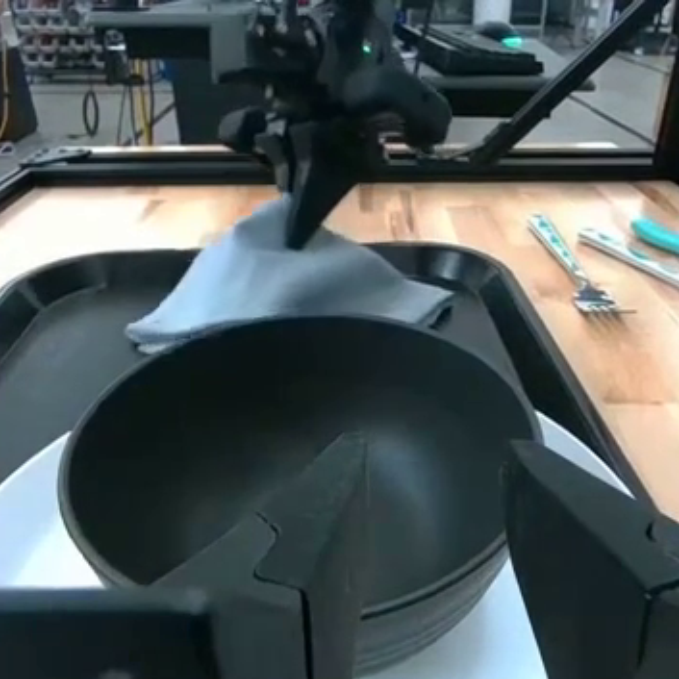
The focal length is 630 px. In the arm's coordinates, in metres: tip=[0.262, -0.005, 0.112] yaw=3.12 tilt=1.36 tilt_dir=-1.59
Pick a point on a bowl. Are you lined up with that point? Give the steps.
Bowl: pixel (279, 443)
Spot straight below the gripper: below the picture
Error right in the picture ≈ -0.055 m
Error up in the picture ≈ 0.127 m
Picture right, in the arm's axes = (cos(yaw), sin(yaw)) = (cos(3.12), sin(3.12)) = (-1.000, 0.022)
Picture up, in the arm's axes = (-sin(yaw), cos(yaw)) = (-0.022, -1.000)
Move = error right * picture right + error up * picture up = -0.055 * (-1.000, 0.022) + 0.127 * (-0.022, -1.000) = (0.052, -0.128) m
New position = tip + move = (0.262, -0.005) + (0.052, -0.128) = (0.314, -0.133) m
Length of the move = sqrt(0.052^2 + (-0.128)^2) = 0.138 m
Lined up (within 0.02 m)? 0.138 >= 0.02, so no
